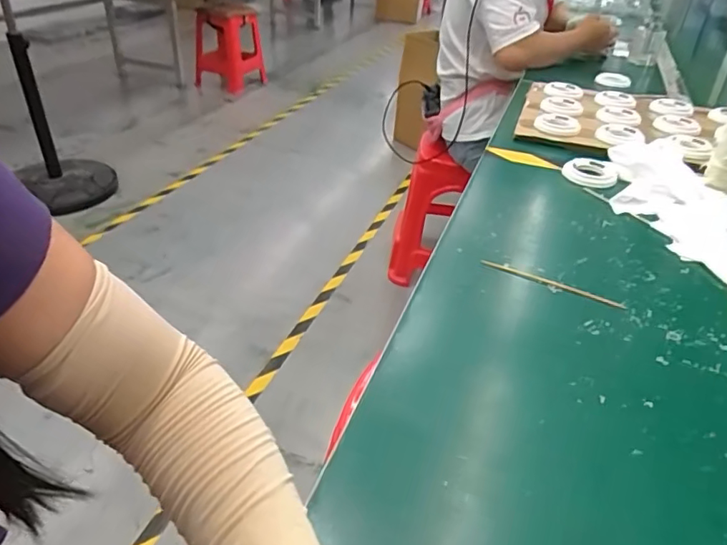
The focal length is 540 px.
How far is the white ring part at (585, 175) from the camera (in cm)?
77.6
